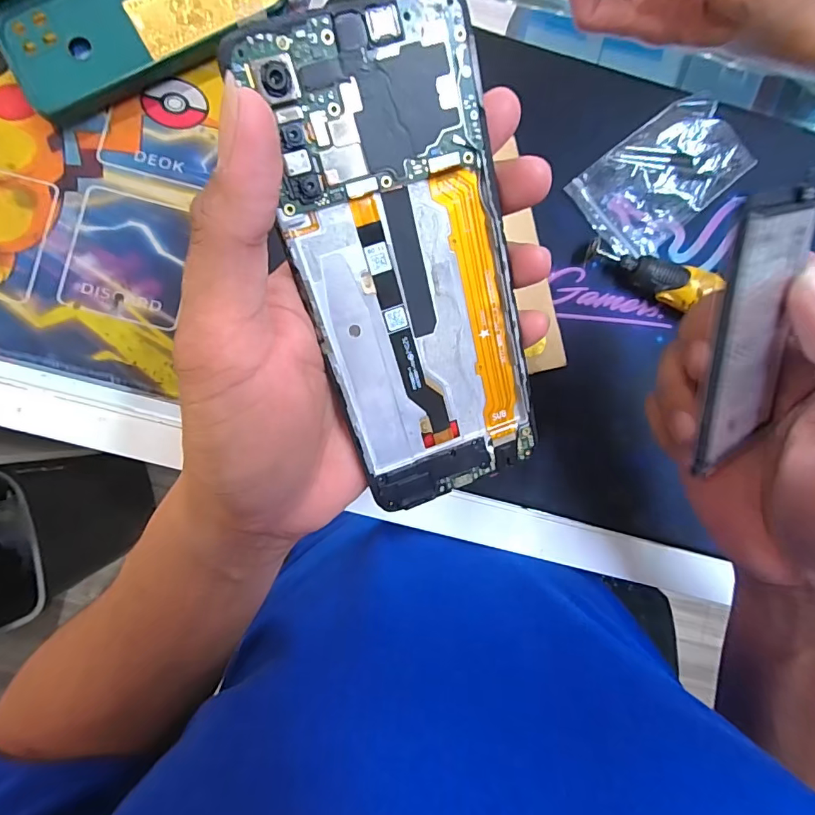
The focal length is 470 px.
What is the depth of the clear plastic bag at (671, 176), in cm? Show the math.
Edge pixels: (595, 233), (731, 127)
True size ≈ 11.1 cm
Apparent size = √((731 − 595)² + (233 − 127)²) = 172 px
Distance = focal length × true size / apparent size = 470 × 11.1 / 172 = 30.3 cm
